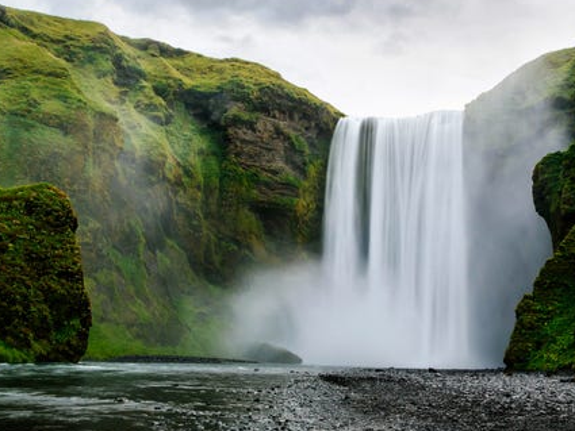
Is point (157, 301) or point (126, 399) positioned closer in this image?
point (126, 399)

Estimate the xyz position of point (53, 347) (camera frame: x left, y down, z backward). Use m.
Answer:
(17.60, 10.07, -41.15)

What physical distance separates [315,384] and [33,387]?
1265 centimetres

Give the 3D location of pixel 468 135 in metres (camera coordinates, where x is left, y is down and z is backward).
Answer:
(-26.86, -11.80, -76.09)

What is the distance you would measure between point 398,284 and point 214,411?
206 ft

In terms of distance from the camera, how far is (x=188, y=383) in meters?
26.5

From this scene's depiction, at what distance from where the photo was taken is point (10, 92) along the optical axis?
7197 cm

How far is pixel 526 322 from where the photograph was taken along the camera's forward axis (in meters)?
40.3

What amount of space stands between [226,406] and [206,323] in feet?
212

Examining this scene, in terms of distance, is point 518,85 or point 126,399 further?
point 518,85

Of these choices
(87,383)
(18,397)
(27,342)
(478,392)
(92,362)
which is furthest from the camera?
(92,362)

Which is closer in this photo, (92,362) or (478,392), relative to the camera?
(478,392)

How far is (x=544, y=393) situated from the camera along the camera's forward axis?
1878 cm

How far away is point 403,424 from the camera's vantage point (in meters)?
13.2

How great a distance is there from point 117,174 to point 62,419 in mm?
67320

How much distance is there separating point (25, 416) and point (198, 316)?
6792cm

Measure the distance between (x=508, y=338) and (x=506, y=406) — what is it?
180ft

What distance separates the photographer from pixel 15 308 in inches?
1563

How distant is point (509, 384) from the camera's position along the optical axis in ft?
77.5

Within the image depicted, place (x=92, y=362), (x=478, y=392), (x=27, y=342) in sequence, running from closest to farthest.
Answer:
1. (x=478, y=392)
2. (x=27, y=342)
3. (x=92, y=362)

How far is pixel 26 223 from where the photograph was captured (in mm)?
44048

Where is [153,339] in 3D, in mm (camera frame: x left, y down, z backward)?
(17355, 16311, -69991)

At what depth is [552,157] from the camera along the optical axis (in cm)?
5595
